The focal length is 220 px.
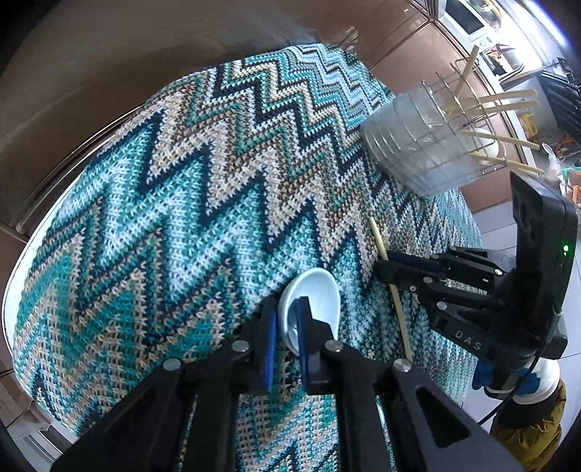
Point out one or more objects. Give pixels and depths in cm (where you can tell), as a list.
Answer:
- white spoon [316,301]: 12.6 cm
- zigzag knit cloth [174,203]: 10.6 cm
- round tabletop [11,287]

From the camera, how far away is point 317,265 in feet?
0.468

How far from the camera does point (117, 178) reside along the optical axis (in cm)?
9.0

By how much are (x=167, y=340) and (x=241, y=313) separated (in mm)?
42

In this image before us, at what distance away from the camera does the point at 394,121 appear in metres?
0.173

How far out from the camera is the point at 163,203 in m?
0.103

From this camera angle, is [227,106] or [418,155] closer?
[227,106]

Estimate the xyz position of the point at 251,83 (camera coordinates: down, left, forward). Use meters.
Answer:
(-0.140, 0.031, 0.155)

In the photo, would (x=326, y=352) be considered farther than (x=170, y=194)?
No

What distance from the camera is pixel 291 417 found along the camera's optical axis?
10.9 centimetres

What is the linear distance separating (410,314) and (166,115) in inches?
10.14

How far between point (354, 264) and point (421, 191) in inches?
6.30

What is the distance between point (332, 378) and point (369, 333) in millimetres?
101

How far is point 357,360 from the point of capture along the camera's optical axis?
70mm

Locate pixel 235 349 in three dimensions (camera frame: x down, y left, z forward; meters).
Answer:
(0.040, 0.020, 0.078)

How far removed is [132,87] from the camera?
0.356 ft

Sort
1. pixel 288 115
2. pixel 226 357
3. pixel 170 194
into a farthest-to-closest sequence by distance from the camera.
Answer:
pixel 288 115, pixel 170 194, pixel 226 357

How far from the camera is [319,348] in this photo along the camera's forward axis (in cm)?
7.9
